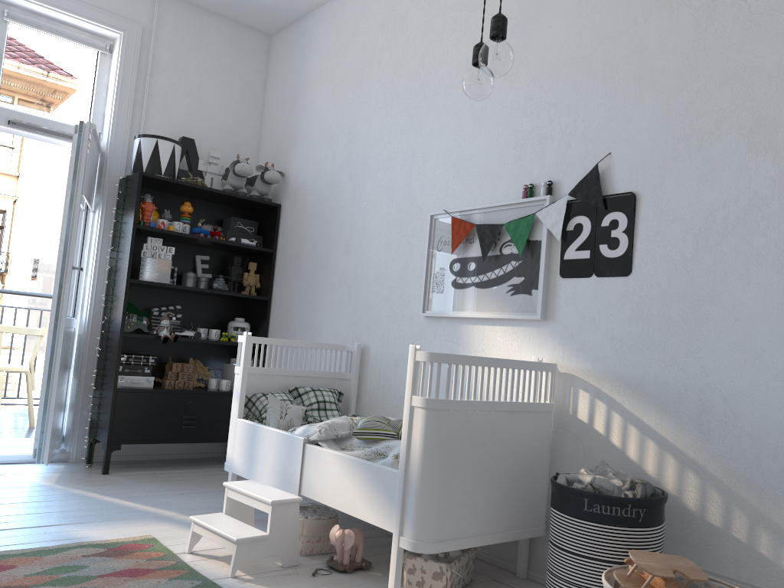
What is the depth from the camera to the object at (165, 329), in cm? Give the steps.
Edge pixels: (165, 312), (165, 343)
Actual size across the line of sight ≈ 18.0 cm
Size in the image = 343 - 312 = 31 px
Focal length ≈ 680 px
Distance from the camera = focal length * actual size / size in the image = 680 * 18.0 / 31 = 394.8 cm
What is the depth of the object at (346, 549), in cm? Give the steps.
Edge pixels: (349, 528), (349, 573)
Actual size across the line of sight ≈ 16.4 cm
Size in the image = 573 - 528 = 45 px
Distance from the camera = focal length * actual size / size in the image = 680 * 16.4 / 45 = 247.8 cm
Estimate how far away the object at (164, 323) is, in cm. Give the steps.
Edge pixels: (172, 306), (172, 341)
Actual size across the line of sight ≈ 21.4 cm
Size in the image = 341 - 306 = 35 px
Distance from the camera = focal length * actual size / size in the image = 680 * 21.4 / 35 = 415.8 cm
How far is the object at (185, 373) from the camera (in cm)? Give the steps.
Edge pixels: (164, 374), (211, 375)
Actual size across the line of sight ≈ 29.1 cm
Size in the image = sqrt((211 - 164)^2 + (375 - 374)^2) = 47 px
Distance from the camera = focal length * actual size / size in the image = 680 * 29.1 / 47 = 421.0 cm
